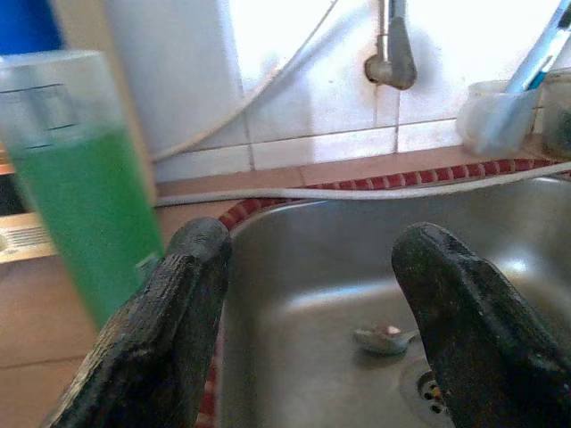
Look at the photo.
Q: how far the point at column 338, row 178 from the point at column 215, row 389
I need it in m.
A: 0.281 m
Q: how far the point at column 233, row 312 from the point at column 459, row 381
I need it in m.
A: 0.242 m
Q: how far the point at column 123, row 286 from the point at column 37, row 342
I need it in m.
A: 0.088 m
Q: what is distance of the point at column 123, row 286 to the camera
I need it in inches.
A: 8.2 in
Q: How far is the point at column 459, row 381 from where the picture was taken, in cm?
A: 7.2 cm
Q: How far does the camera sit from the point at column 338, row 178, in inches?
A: 16.7 in
